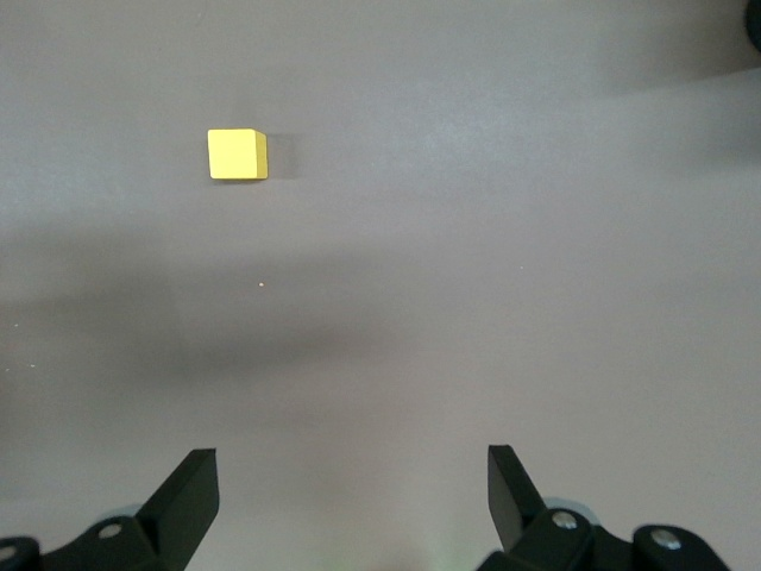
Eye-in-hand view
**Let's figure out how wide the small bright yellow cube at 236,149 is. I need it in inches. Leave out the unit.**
2.3

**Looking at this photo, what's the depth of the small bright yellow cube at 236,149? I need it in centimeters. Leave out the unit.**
47.2

